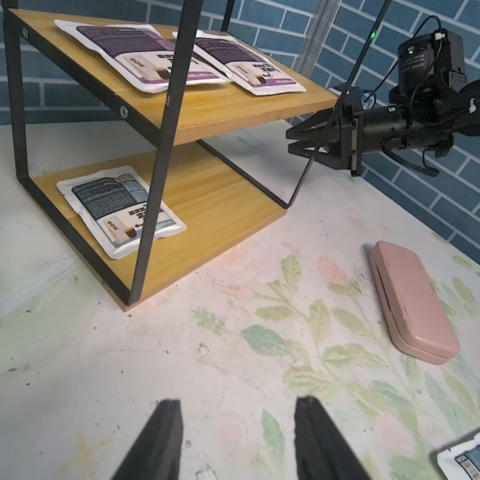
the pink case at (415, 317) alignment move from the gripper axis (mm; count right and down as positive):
(205, 181)
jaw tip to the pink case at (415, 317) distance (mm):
354
